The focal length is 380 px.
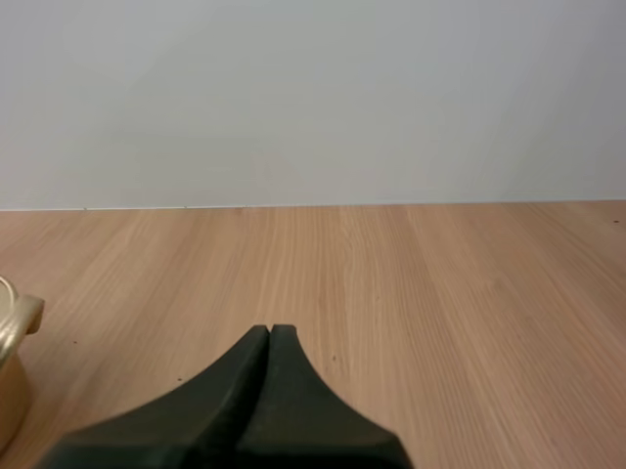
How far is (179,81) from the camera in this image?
41.5cm

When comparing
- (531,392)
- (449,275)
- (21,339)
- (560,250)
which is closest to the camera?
(21,339)

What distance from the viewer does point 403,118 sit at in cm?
43.6

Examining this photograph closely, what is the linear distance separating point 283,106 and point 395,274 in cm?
22.6

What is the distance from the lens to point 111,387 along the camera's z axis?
0.269 m

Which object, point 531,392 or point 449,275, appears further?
point 449,275

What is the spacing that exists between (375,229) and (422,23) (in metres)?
0.221

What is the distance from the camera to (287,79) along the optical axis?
16.28 inches

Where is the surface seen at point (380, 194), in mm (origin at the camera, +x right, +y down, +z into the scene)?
(84, -56, 488)

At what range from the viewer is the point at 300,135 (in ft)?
1.470

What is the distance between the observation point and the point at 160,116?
1.435 feet

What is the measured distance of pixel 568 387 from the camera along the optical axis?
0.848 feet

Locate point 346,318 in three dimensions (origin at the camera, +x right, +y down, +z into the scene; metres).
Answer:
(0.027, 0.068, 0.322)

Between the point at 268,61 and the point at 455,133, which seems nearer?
the point at 268,61

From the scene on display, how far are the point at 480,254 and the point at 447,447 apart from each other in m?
0.220

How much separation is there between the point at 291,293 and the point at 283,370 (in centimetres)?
26.6

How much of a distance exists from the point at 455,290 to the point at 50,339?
0.351m

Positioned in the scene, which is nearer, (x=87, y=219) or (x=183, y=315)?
(x=183, y=315)

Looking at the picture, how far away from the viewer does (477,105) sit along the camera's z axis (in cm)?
42.7

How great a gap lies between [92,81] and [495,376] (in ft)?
1.598

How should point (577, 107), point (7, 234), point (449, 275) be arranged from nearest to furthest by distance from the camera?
point (449, 275) → point (577, 107) → point (7, 234)

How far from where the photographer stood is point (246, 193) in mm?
491

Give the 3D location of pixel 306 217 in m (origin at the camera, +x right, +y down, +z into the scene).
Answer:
(-0.011, -0.026, 0.472)
